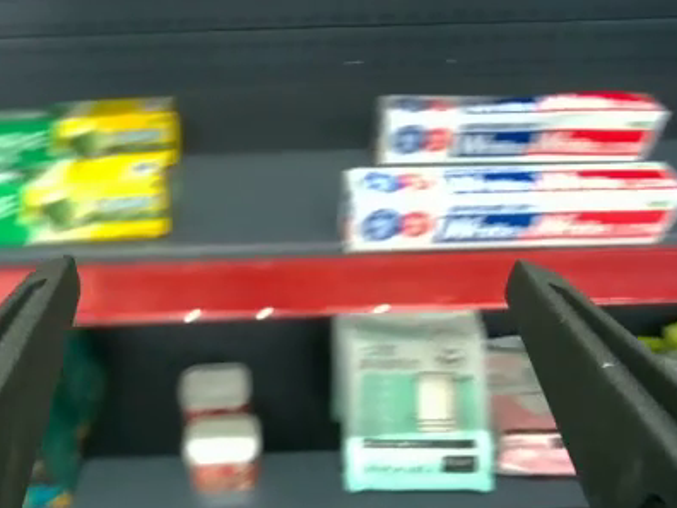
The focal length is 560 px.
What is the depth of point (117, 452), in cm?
70.4
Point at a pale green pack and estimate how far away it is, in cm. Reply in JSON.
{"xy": [412, 402], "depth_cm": 66.5}
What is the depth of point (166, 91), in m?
0.569
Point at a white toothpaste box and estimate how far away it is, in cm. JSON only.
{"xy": [583, 127], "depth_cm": 43.2}
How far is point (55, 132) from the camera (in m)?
0.437
